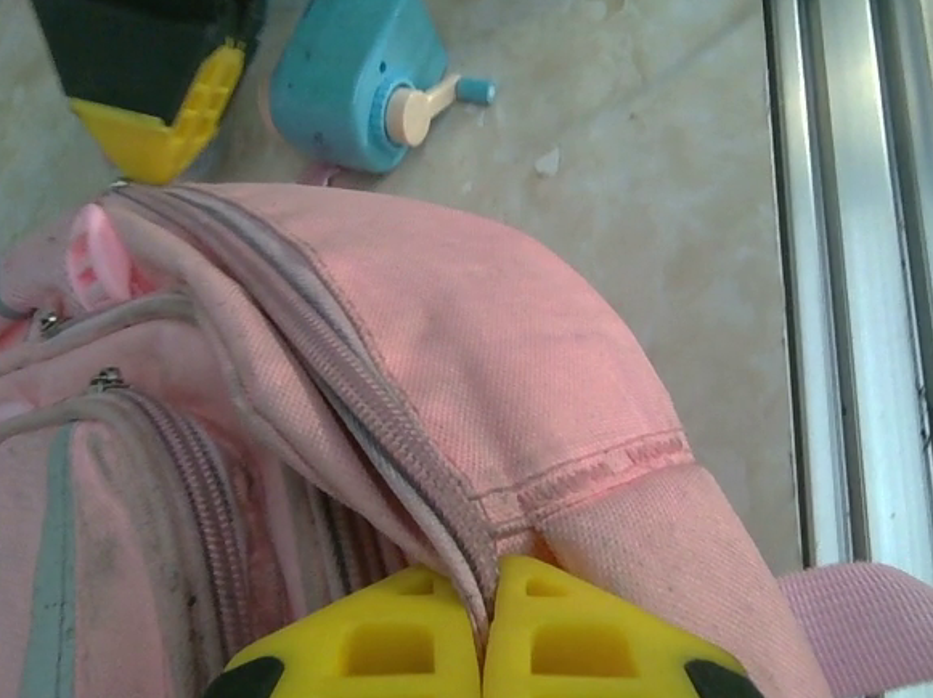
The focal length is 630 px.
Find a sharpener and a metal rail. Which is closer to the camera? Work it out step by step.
Sharpener: at (354, 69), depth ~ 28.5 cm
Metal rail: at (851, 294), depth ~ 25.1 cm
Compare the depths: 25.1 < 28.5
Answer: metal rail
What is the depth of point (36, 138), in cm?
42.6
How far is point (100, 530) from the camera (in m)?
0.119
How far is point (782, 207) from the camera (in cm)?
26.9
